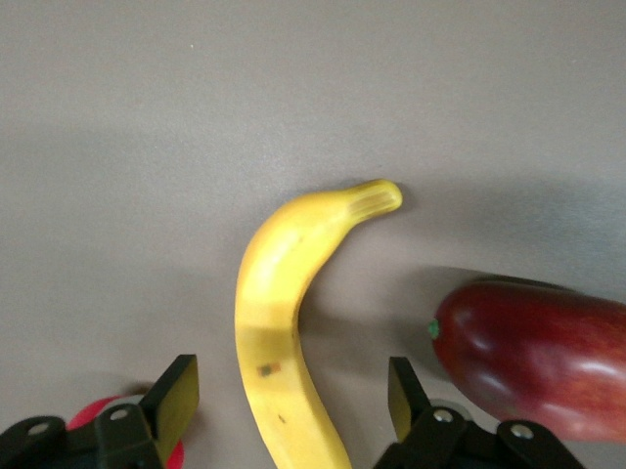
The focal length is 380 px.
As the crow flies, the surface at column 592, row 49 to the surface at column 292, row 329 is twenty centimetres.
The surface at column 344, row 250 lies at roughly twenty-one centimetres from the camera.
The distance between the lens and the surface at column 292, row 329 is twenty centimetres.
